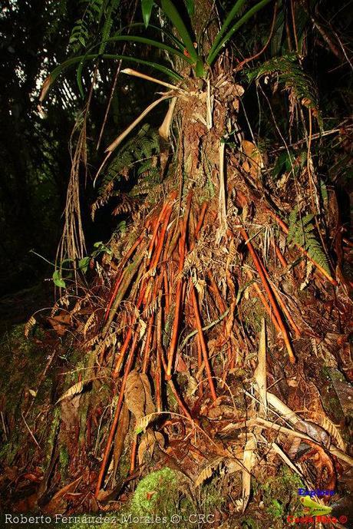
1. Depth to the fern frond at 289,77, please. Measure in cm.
134.8
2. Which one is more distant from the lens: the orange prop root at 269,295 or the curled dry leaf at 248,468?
orange prop root
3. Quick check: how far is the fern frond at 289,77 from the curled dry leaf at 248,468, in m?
1.340
